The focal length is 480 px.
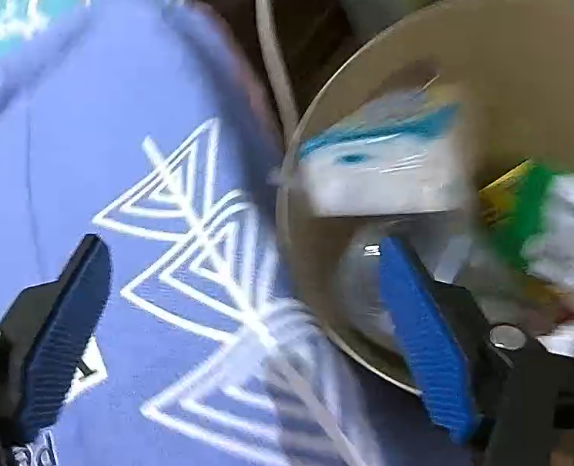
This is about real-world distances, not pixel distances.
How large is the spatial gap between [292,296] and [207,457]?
0.068 meters

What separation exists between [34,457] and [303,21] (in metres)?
0.496

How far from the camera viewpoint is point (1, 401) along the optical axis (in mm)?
69

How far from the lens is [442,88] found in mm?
261

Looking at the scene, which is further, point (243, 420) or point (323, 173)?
point (323, 173)

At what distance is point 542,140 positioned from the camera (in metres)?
0.245

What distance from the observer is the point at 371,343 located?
6.76 inches

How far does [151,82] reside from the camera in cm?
31.1

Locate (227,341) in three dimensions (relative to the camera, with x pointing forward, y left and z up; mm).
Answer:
(175, 21, -41)

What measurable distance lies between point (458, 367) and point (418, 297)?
23 millimetres

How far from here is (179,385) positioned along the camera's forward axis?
176 mm

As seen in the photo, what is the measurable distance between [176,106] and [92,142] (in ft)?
0.227

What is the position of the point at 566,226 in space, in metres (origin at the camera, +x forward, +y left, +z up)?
(0.163, -0.109, -0.003)

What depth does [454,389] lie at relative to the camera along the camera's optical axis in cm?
7.9

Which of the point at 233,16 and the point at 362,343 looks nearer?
the point at 362,343

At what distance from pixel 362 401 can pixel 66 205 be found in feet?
0.703

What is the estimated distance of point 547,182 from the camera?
0.556 feet

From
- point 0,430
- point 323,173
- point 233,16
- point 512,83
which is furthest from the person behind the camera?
point 233,16

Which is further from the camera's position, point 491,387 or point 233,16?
point 233,16

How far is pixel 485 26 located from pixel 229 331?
8.04 inches

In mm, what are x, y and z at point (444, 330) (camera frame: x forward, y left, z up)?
(87, -30, -20)

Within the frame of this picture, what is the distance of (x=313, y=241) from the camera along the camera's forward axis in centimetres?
20.6

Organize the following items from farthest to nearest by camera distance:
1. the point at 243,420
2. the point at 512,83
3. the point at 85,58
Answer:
the point at 85,58, the point at 512,83, the point at 243,420
